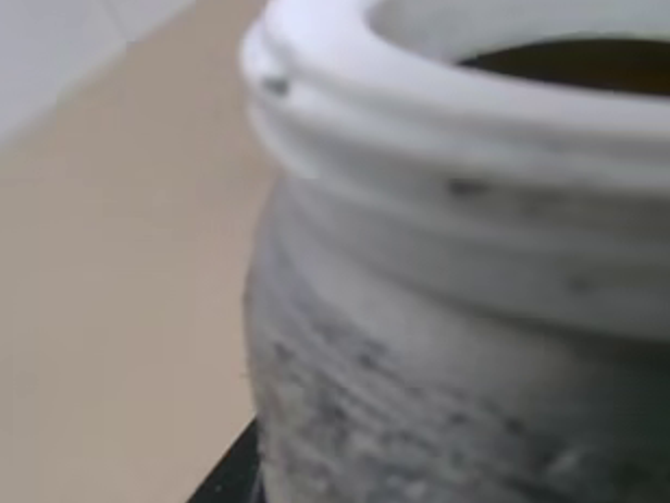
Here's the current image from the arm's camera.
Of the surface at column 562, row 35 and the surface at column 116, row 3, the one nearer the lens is the surface at column 562, row 35.
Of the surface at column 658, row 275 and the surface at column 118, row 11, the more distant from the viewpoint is the surface at column 118, row 11.
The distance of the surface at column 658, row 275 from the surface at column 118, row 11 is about 60.6 centimetres.
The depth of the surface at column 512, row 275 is 5.2 centimetres.
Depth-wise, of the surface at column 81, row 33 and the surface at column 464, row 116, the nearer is the surface at column 464, row 116.
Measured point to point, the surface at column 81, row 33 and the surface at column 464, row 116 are 58.7 centimetres apart.
